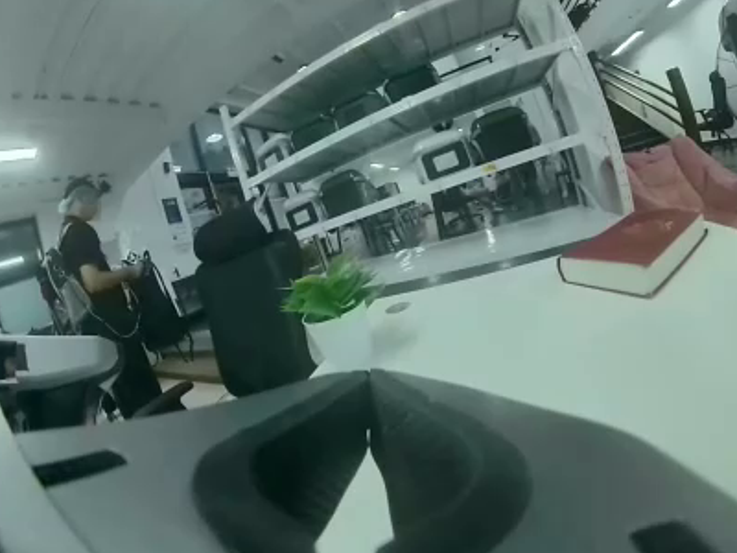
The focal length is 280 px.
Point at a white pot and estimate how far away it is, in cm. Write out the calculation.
Location: (343, 341)
Opposite edges: (319, 351), (370, 334)
Span in the image = sqrt((370 - 319)^2 + (351 - 334)^2) = 54 px
Real span ≈ 8.5 cm
Distance = focal length * real span / span in the image = 280 * 8.5 / 54 = 44.1 cm
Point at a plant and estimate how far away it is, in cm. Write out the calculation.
Location: (327, 295)
Opposite edges: (283, 311), (371, 272)
Span in the image = sqrt((371 - 283)^2 + (311 - 272)^2) = 96 px
Real span ≈ 14.3 cm
Distance = focal length * real span / span in the image = 280 * 14.3 / 96 = 41.7 cm
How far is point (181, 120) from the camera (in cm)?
274.8
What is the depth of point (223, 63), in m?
2.216
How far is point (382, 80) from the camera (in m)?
1.785
